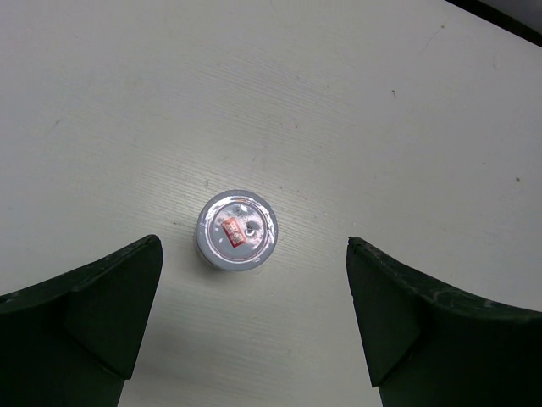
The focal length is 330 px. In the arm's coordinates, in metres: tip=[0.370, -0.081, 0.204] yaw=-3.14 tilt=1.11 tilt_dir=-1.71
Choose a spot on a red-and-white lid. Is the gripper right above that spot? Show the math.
Red-and-white lid: at (237, 231)
Spot straight below the gripper: (222, 256)
Offset right in the image ≈ 0.011 m
Offset up in the image ≈ 0.019 m
Image right, in the arm's axes = (cos(yaw), sin(yaw)) = (cos(-3.14), sin(-3.14)) = (-1.000, -0.002)
Image up, in the arm's axes = (-sin(yaw), cos(yaw)) = (0.002, -1.000)
Move = offset right · image right + offset up · image up = 0.011 · (-1.000, -0.002) + 0.019 · (0.002, -1.000) = (-0.011, -0.019) m
Goal = tip + move = (0.370, -0.081) + (-0.011, -0.019) = (0.359, -0.100) m
Length of the move = √((-0.011)² + (-0.019)²) = 0.022 m
Lined up (within 0.02 m)? 0.022 ≥ 0.02, so no
